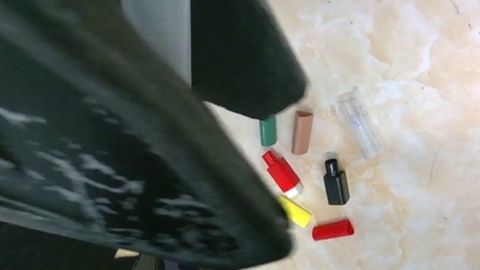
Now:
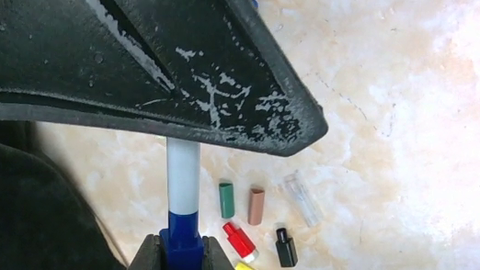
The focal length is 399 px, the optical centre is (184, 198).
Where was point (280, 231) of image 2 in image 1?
[329, 163]
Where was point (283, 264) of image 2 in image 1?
[331, 202]
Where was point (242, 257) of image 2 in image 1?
[283, 191]
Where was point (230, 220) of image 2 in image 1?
[271, 149]
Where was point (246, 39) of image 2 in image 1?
moved
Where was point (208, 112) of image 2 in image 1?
moved
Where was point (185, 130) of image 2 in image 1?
moved
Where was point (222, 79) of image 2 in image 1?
moved
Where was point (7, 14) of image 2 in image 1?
moved
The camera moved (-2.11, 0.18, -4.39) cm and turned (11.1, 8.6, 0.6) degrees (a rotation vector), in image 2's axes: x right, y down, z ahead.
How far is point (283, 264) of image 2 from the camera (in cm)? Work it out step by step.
Same point in image 1: (331, 202)
Lens distortion: small
Corrected for the turn = (331, 202) rotated by (-11.1, -8.6, -0.6) degrees = (269, 278)
Shift in x = 269 - 283 = -14 px
Pixels from centre = 269 - 184 = 85 px
Depth = (focal length * move right - pixels from centre * move ahead) / shift = (399 * (-2.11) - 85 * (-4.39)) / (-14) = (-841.89 - (-373.15)) / (-14) = -468.74 / (-14) = 33.5 cm
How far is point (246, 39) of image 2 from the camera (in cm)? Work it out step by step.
Same point in image 1: it moved, so can't triangulate
Depth by eye: about 8.1 cm
